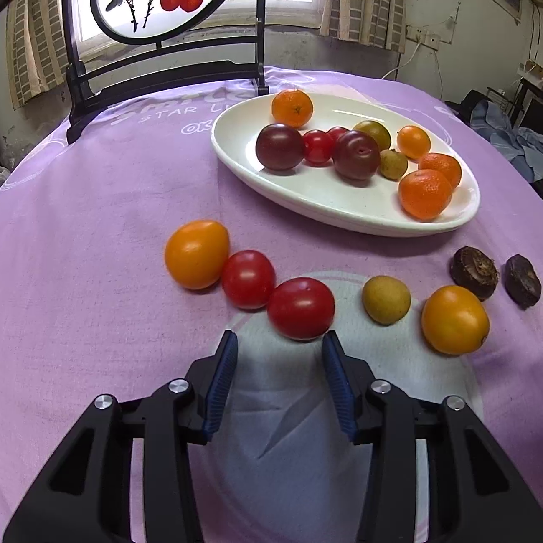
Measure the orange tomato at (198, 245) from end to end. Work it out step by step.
Actual span ≈ 3.9 cm
Endpoints: (182, 288), (209, 219)
Span in pixels = √((209 - 182)² + (288 - 219)²) = 74 px
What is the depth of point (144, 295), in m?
0.14
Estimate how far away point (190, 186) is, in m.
0.20
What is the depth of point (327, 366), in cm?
10.9
